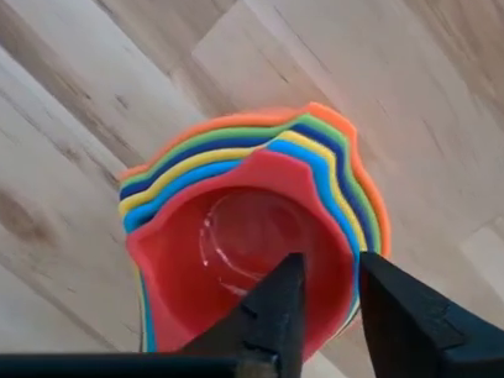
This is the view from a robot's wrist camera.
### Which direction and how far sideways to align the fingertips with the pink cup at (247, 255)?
left 1.1 inches

